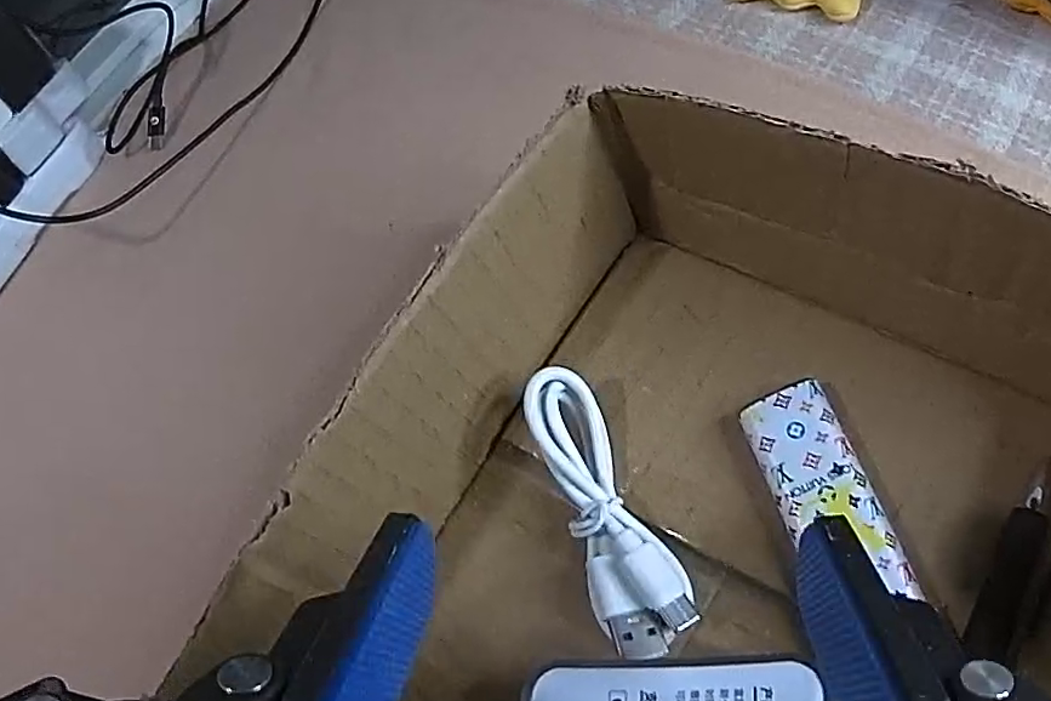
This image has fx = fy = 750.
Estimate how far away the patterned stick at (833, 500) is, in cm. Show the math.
Physical size ≈ 2.4 cm
Opposite edges: (782, 526), (870, 482)
Size in the image = √((870 - 782)² + (526 - 482)²) = 98 px
Distance = focal length × physical size / size in the image = 750 × 2.4 / 98 = 18.4 cm
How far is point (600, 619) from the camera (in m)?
0.175
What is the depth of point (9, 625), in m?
0.236
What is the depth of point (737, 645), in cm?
17.3
